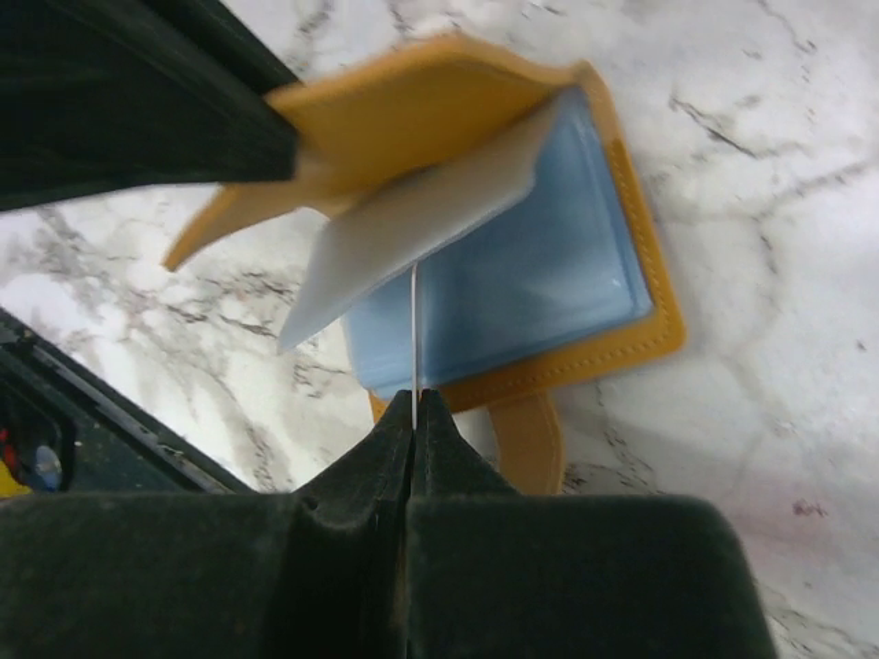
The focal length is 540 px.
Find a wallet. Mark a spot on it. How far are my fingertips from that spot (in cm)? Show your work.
Where the fingertips would meet: pixel (421, 403), depth: about 14.9 cm
Wallet: pixel (469, 161), depth: about 13.3 cm
Ahead = object depth - fingertip depth = 13.3 - 14.9 = -1.6 cm
Right of the fingertips: about 1.2 cm
Down from the fingertips: about -6.2 cm
Straight-line distance = sqrt(ahead^2 + right^2 + down^2) = sqrt((-1.6)^2 + 1.2^2 + (-6.2)^2) = 6.5 cm
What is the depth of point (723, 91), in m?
0.133
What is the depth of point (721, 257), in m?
0.139
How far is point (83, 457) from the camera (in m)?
0.344
